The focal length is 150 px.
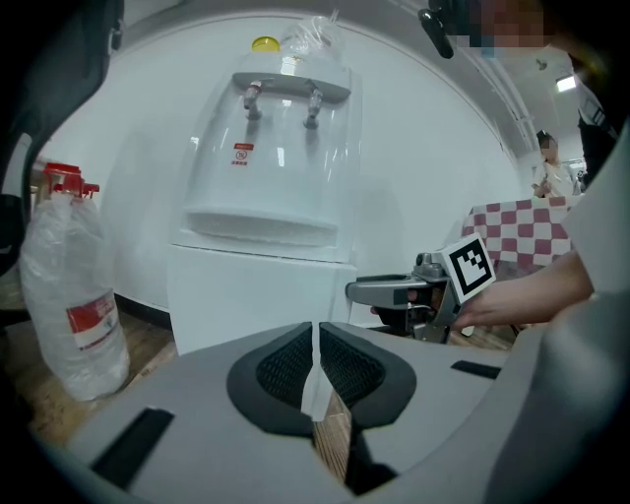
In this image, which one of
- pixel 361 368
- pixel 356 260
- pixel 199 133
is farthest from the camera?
pixel 356 260

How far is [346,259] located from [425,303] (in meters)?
0.138

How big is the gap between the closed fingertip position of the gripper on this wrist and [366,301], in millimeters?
103

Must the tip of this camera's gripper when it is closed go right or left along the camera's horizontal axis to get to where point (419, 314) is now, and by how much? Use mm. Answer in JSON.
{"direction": "right", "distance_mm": 145}

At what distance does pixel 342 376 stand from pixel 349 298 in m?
0.134

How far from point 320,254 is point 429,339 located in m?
0.214

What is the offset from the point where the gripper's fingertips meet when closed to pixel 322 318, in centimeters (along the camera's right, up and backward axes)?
(0.1, -5.1, -10.9)

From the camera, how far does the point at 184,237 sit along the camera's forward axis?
6.93 inches

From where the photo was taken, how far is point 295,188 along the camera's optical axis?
234 mm

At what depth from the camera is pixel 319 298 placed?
218mm

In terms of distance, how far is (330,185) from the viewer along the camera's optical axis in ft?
0.787

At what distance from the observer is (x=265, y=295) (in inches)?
8.08

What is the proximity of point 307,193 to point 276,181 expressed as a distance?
5.6cm

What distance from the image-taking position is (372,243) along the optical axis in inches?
21.65

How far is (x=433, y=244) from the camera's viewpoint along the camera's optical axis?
0.619 meters

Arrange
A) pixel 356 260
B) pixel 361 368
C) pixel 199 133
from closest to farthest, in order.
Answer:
pixel 361 368
pixel 199 133
pixel 356 260

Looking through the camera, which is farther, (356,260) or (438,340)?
(356,260)

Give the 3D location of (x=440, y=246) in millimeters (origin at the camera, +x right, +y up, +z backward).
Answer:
(634, 26, -632)

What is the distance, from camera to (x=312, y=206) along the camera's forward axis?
0.241m

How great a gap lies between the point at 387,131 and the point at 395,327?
30.47 inches

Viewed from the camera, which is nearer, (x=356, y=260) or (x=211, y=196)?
(x=211, y=196)

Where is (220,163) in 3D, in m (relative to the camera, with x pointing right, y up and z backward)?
(-0.160, 0.147, -0.203)

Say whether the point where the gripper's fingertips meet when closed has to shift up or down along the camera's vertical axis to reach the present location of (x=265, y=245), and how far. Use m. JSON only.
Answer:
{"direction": "up", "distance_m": 0.062}

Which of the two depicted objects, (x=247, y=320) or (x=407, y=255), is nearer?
(x=247, y=320)

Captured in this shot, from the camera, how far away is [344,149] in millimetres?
225

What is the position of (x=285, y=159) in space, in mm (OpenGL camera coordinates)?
(-52, 157, -228)

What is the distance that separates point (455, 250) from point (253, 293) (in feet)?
0.943
